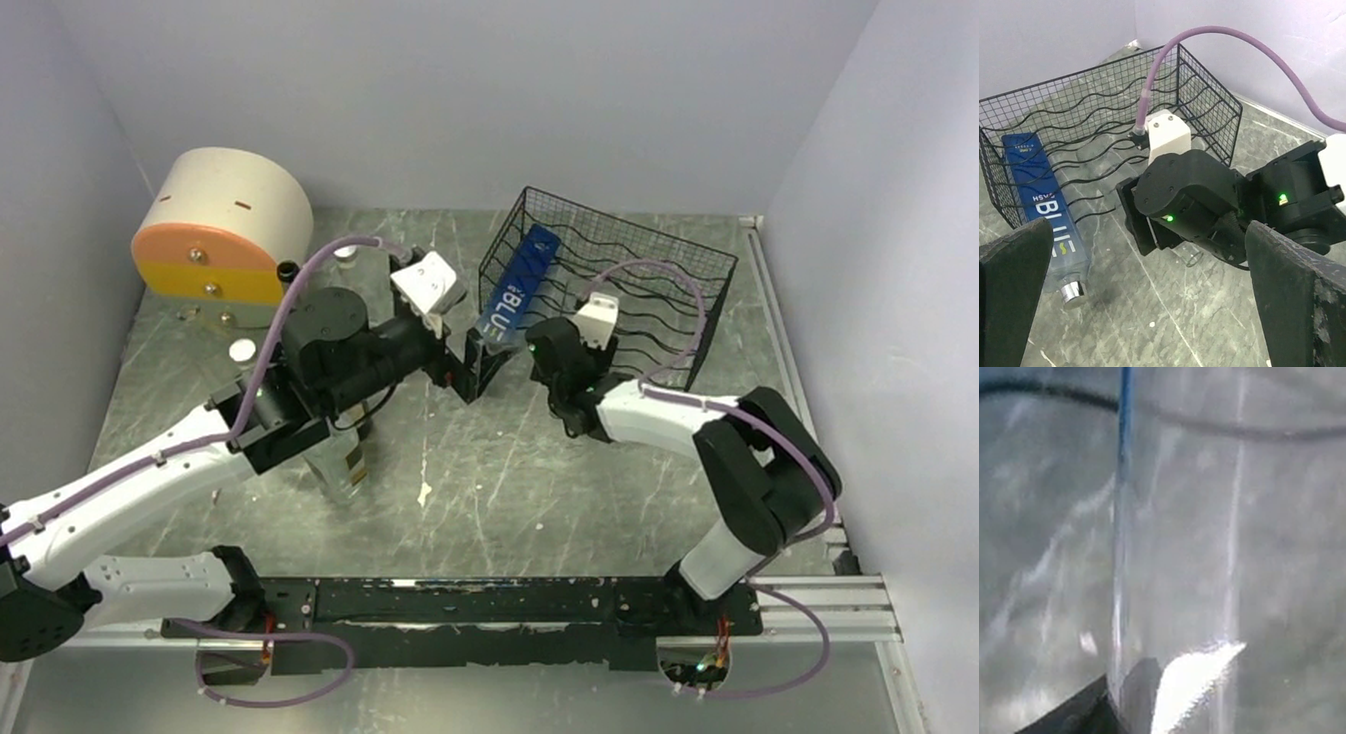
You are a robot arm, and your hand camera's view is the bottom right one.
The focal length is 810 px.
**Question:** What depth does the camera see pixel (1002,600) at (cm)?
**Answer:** Somewhere near 22.6cm.

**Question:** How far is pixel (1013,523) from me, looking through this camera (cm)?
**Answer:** I'd say 22.9cm.

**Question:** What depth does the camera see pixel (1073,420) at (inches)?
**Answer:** Looks like 9.0in.

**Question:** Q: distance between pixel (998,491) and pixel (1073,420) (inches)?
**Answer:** Best guess: 1.1in.

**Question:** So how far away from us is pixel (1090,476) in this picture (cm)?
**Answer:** I'd say 22.4cm.

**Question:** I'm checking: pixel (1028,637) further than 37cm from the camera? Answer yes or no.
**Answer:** No

